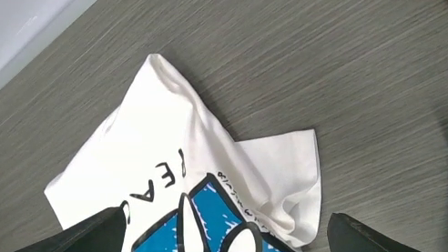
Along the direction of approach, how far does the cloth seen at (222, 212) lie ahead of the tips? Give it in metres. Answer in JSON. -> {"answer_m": 0.09}
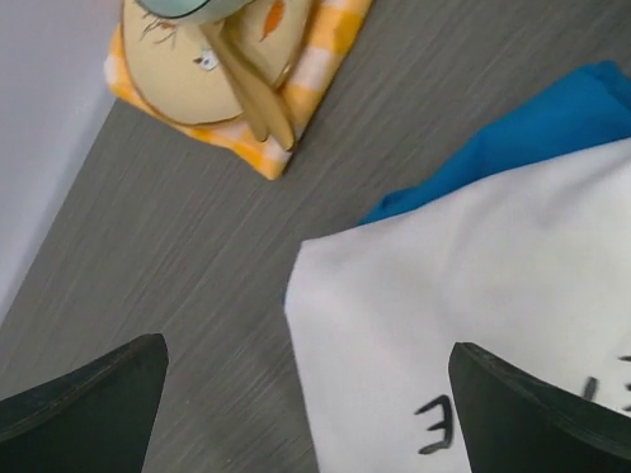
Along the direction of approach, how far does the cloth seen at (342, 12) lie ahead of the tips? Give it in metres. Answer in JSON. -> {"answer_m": 0.24}
